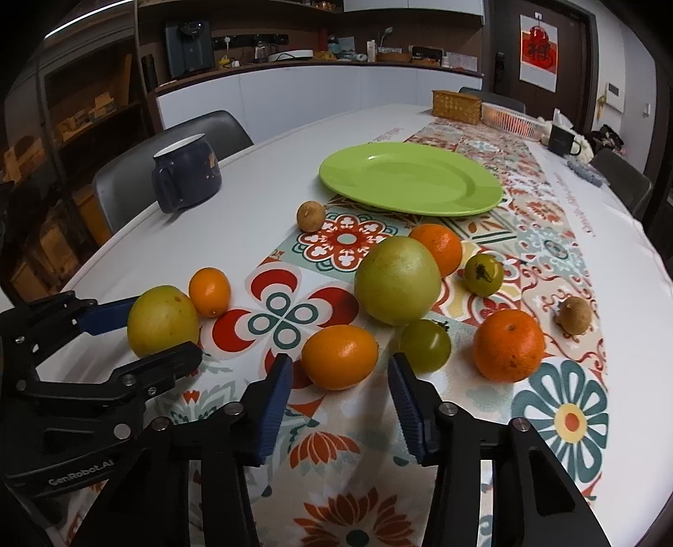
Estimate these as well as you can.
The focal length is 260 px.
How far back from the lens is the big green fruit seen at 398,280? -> 125mm
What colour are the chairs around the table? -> Dark grey
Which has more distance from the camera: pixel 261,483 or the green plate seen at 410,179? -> The green plate seen at 410,179
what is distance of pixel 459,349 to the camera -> 140mm
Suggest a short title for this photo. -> Robot gripper at the table
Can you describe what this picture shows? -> Black gripper jaws reach over a white table with a patterned runner, where assorted round fruits, a plate and a dark mug are laid out.
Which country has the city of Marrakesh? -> Morocco
